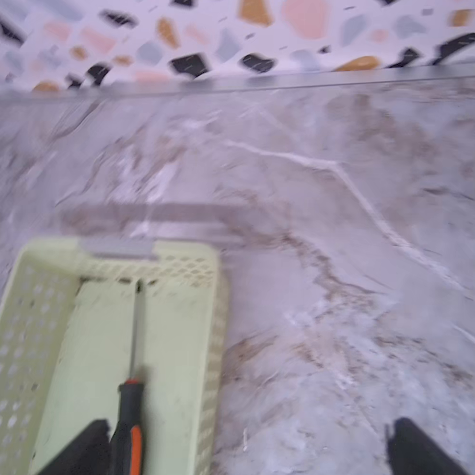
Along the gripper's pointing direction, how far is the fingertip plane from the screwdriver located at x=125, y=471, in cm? 11.6 cm
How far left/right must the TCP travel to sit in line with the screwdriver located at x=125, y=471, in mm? 111 mm to the left
